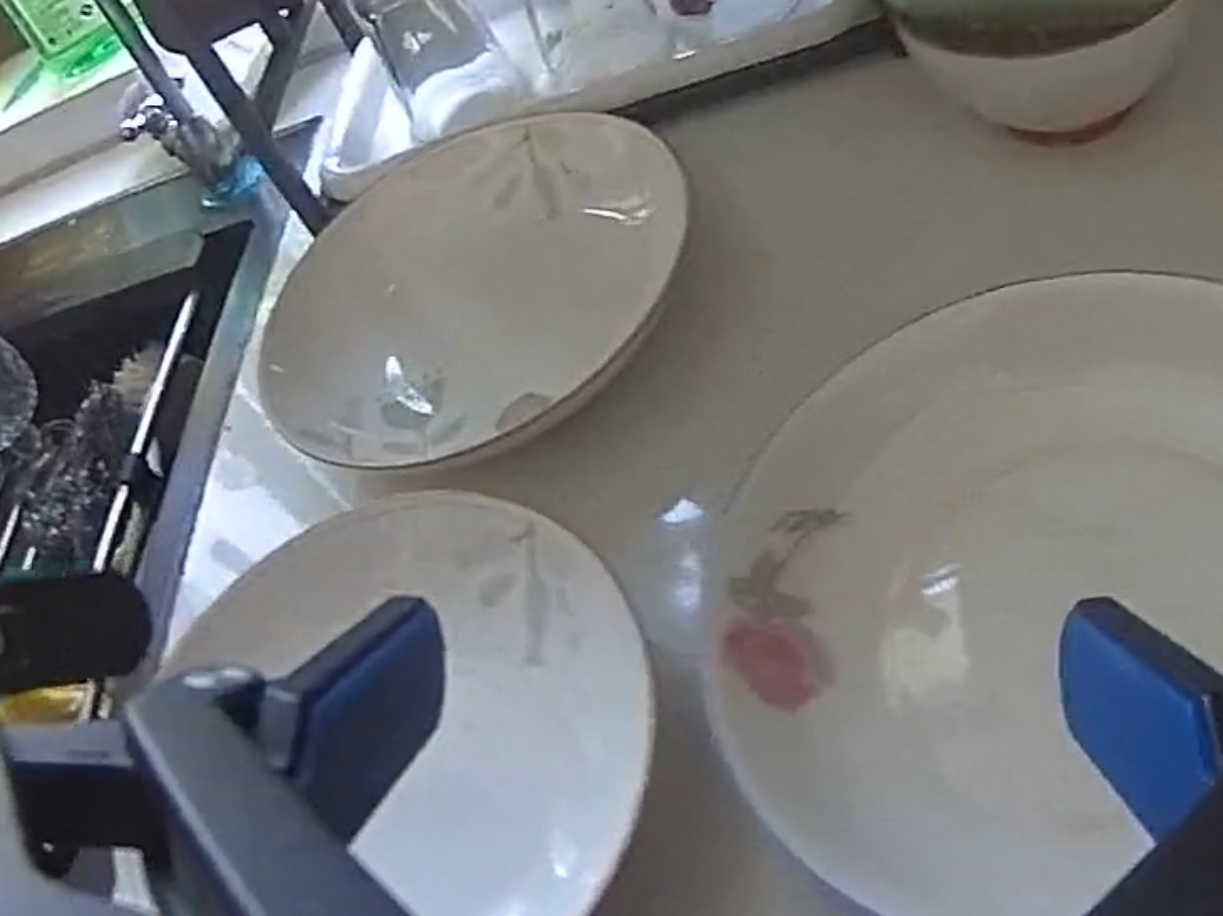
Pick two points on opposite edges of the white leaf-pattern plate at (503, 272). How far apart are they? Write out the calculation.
Real size ~ 18.3 cm
Opposite edges: (279, 428), (676, 163)
Size in the image = sqrt((676 - 279)**2 + (428 - 163)**2) = 477 px
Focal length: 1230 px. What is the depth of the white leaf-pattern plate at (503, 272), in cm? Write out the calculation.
Distance from the camera = focal length * real size / size in the image = 1230 * 18.3 / 477 = 47.2 cm
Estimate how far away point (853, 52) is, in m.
0.533
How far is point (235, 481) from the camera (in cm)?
47.5
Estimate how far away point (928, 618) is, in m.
0.333
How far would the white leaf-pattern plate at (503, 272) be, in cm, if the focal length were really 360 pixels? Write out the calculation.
Distance from the camera = focal length * real size / size in the image = 360 * 18.3 / 477 = 13.8 cm
